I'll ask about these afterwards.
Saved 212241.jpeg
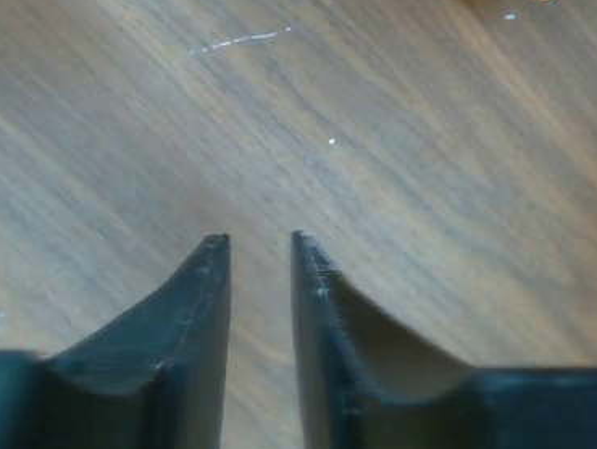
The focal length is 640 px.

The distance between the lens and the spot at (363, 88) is 27.8 cm.
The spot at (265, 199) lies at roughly 27.6 cm from the camera.
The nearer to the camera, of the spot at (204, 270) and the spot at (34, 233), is the spot at (204, 270).
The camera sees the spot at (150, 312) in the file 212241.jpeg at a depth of 9.7 cm.
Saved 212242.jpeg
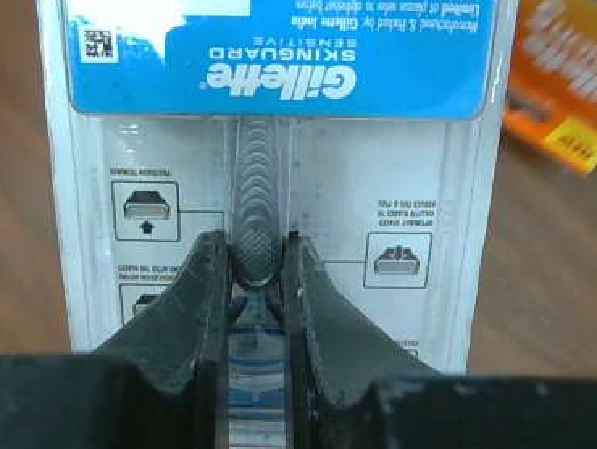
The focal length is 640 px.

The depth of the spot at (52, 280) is 37.5 cm.
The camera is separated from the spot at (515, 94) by 31.9 cm.
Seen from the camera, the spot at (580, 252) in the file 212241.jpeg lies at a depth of 29.3 cm.
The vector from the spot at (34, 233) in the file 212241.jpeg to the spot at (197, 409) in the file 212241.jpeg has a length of 21.4 cm.
